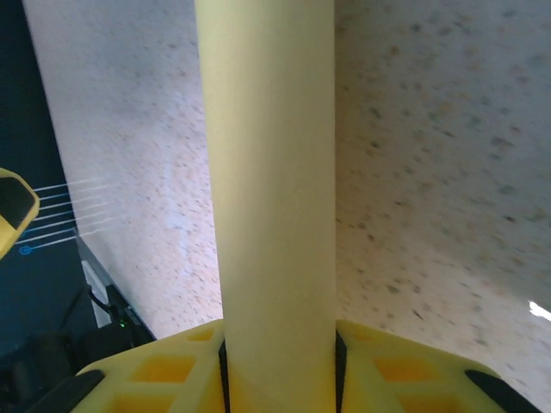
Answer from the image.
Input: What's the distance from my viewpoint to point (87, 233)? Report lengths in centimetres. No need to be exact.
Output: 58 centimetres
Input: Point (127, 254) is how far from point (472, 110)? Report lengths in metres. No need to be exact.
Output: 0.40 metres
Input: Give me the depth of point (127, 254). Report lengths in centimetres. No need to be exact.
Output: 41 centimetres
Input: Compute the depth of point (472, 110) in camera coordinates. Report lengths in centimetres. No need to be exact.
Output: 9 centimetres
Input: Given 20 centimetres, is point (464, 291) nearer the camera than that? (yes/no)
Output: Yes
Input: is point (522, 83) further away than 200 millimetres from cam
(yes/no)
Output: No
